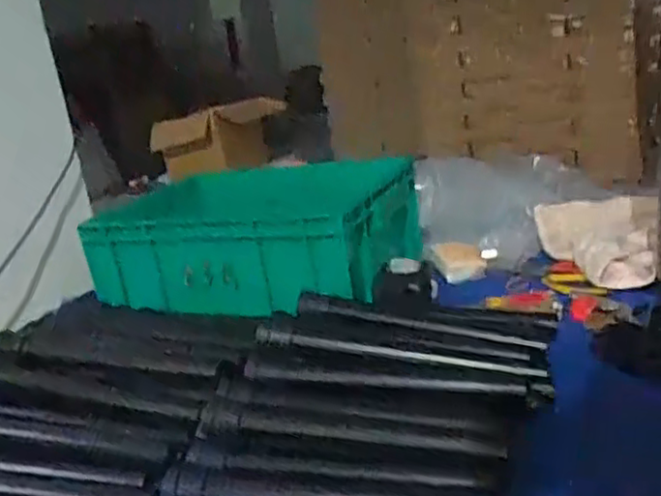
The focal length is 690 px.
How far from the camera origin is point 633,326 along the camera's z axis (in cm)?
71.9

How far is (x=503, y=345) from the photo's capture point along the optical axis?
2.148ft

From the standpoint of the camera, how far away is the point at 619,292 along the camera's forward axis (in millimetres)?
804

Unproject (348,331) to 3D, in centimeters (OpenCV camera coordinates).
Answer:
(1.8, 8.0, 65.9)

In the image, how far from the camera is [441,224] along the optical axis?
1.051 m

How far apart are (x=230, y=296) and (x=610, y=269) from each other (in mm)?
467

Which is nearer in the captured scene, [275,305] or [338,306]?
[338,306]

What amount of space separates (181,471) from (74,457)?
11.6 centimetres

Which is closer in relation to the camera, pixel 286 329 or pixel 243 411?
pixel 243 411

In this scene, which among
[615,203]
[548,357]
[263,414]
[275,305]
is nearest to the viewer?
[263,414]

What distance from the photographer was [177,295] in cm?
91.8

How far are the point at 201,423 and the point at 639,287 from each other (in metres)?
0.528

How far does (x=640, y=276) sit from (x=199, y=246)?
0.541 metres

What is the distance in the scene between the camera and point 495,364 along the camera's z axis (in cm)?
61.8

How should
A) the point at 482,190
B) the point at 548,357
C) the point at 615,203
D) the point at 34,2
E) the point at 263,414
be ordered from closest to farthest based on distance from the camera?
the point at 263,414 < the point at 548,357 < the point at 615,203 < the point at 482,190 < the point at 34,2

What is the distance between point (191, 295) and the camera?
909mm

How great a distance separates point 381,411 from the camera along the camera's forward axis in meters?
0.571

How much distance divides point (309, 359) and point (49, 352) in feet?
0.925

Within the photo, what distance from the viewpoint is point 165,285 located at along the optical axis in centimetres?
92.6

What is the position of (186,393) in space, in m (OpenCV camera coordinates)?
(-0.134, 0.135, 0.637)

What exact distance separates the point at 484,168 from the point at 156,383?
2.147 feet

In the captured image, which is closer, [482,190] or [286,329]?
[286,329]

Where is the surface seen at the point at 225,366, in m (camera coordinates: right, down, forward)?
(-0.100, 0.113, 0.652)
